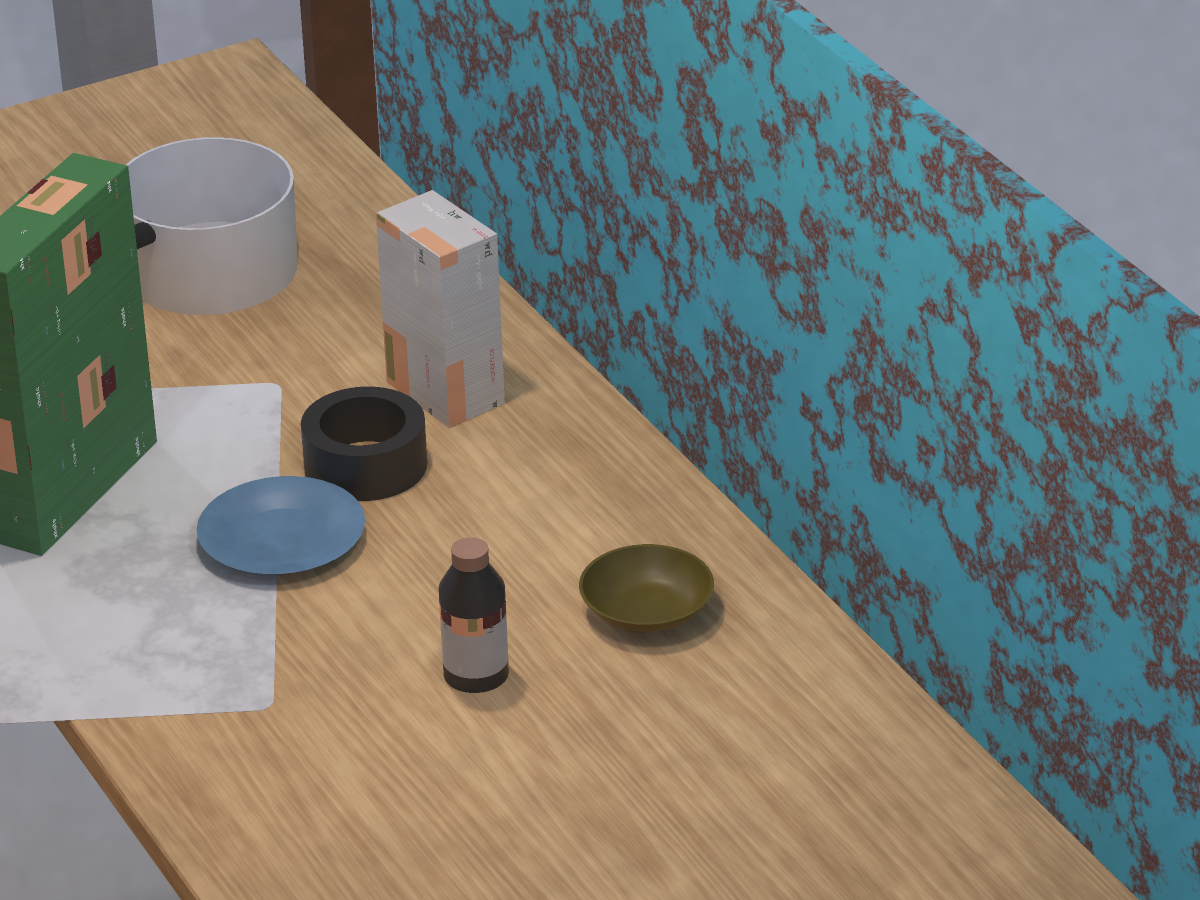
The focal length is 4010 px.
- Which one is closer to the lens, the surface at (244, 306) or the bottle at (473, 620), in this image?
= bottle at (473, 620)
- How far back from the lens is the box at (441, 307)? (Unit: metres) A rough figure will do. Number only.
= 3.5
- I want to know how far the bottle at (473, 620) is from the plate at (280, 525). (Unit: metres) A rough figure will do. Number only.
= 0.3
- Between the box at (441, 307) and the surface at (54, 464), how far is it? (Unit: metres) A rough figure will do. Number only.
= 0.4
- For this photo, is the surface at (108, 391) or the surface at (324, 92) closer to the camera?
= surface at (108, 391)
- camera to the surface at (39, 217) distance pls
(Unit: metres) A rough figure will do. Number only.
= 3.4
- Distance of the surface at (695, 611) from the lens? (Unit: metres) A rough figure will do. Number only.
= 3.3
